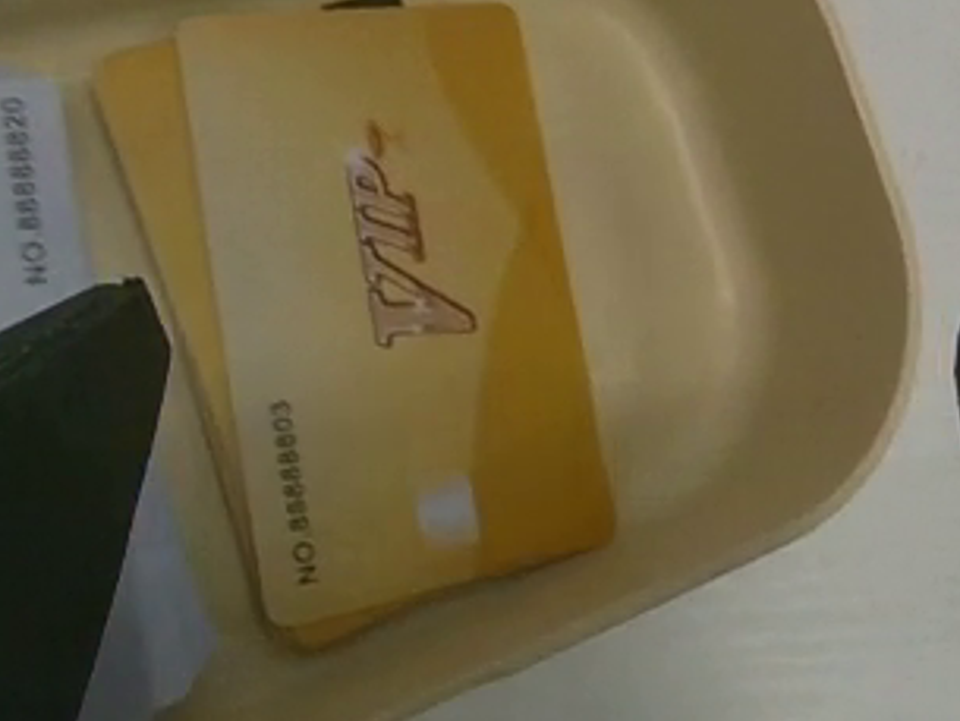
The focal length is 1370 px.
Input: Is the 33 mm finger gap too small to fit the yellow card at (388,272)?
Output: yes
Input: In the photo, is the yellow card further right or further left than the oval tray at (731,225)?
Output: left
